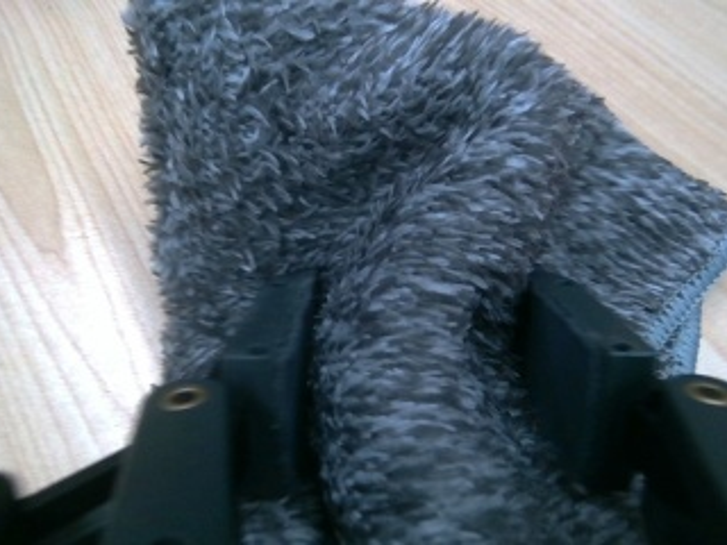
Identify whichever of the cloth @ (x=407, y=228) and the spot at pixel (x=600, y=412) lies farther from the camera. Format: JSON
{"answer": "cloth @ (x=407, y=228)"}

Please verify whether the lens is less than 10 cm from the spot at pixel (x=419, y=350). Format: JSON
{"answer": true}

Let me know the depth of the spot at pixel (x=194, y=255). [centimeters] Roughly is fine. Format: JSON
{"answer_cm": 10}

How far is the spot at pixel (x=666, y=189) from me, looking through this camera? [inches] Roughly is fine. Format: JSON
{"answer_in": 4}

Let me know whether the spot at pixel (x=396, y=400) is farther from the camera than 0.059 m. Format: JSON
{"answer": true}

